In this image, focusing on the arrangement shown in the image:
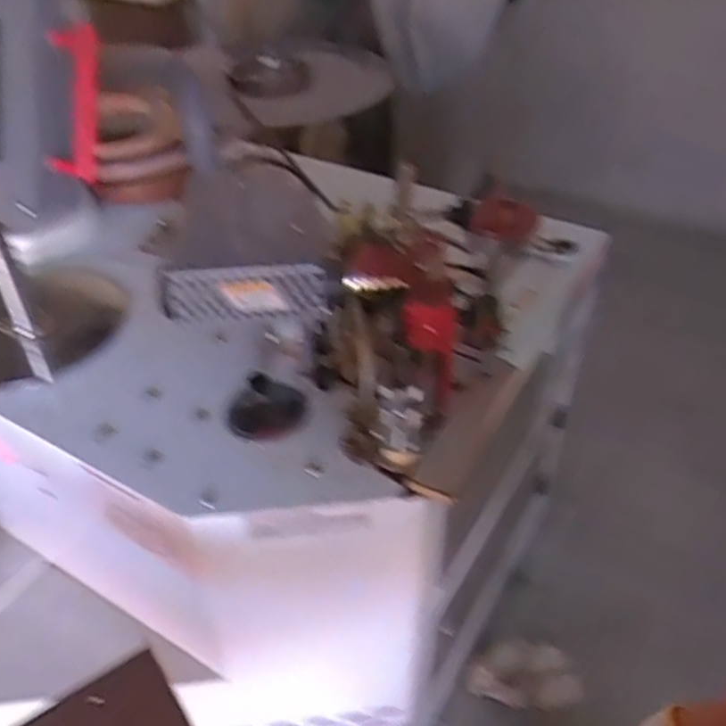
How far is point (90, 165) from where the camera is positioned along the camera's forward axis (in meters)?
0.79

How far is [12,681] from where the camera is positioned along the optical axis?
3.600 feet

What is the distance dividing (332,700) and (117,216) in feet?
3.48

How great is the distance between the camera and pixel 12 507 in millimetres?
1187

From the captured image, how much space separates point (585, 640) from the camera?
1.76 m

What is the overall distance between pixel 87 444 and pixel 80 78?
0.44m

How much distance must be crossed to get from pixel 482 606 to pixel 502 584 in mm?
77

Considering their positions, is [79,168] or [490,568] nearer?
[79,168]

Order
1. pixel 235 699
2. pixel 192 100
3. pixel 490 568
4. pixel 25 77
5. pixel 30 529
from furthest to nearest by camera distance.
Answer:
pixel 490 568, pixel 192 100, pixel 30 529, pixel 235 699, pixel 25 77

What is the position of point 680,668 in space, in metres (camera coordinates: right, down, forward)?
(0.805, 0.775, 1.750)

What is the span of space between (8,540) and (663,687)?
1.54 metres

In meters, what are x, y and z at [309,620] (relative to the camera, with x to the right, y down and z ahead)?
(-0.080, 0.382, 1.018)

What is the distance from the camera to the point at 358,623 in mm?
1044

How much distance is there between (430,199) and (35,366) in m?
1.06

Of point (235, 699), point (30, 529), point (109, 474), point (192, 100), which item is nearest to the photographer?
point (109, 474)

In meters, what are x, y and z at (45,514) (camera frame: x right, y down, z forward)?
(-0.515, 0.245, 1.111)

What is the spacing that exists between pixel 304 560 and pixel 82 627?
47.7cm

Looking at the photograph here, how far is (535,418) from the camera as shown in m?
1.59

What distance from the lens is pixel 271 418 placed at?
95.9cm

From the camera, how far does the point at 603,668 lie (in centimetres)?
171.5

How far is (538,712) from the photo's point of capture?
4.864 ft

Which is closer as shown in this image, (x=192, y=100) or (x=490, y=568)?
(x=192, y=100)

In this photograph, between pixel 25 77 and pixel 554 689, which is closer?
pixel 25 77
